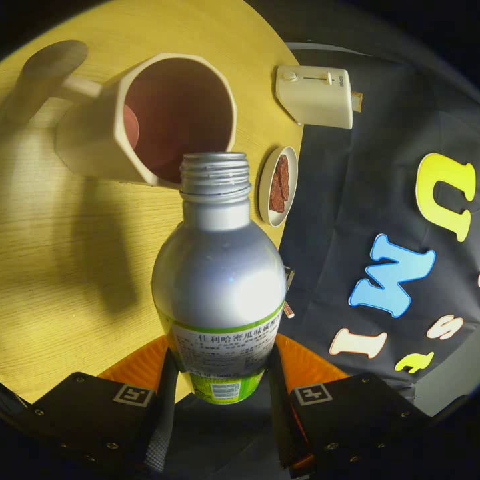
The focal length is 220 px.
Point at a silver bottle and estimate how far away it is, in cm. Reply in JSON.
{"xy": [219, 277], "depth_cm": 7.4}
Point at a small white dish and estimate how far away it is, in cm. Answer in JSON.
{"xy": [269, 217], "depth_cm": 47.4}
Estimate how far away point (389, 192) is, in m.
0.544
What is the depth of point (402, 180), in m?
0.508
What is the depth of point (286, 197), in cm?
52.1
